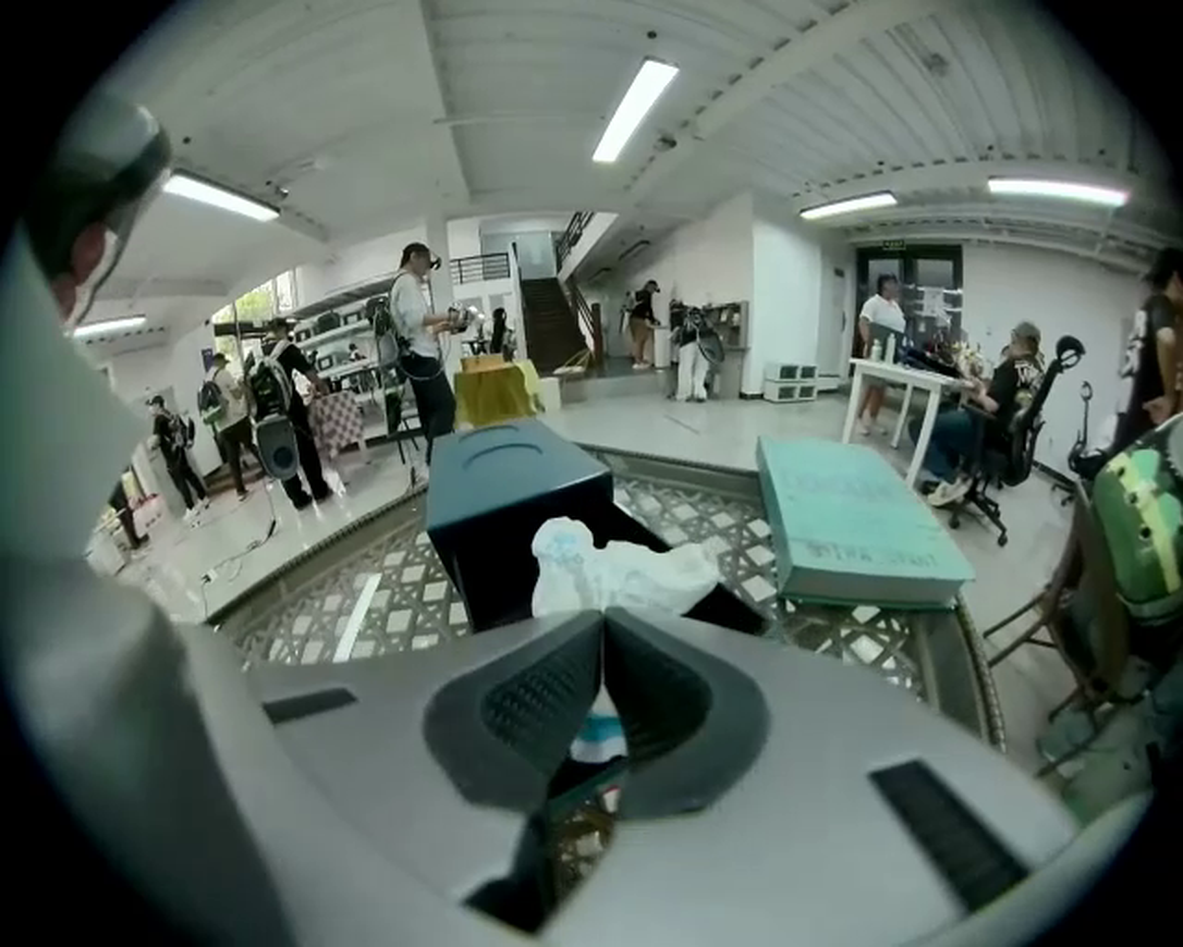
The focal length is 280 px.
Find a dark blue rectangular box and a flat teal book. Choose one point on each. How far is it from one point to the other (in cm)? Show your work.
Dark blue rectangular box: pixel (514, 494), depth ≈ 20.4 cm
Flat teal book: pixel (853, 515), depth ≈ 20.9 cm
Offset across the image ≈ 30.4 cm
Depth offset = 20.9 − 20.4 = 0.5 cm
Total distance = √(offset across the image² + depth offset²) = √(30.4² + 0.5²) = 30.4 cm
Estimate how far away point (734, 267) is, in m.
3.106
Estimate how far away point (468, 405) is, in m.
2.116
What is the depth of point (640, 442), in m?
2.378
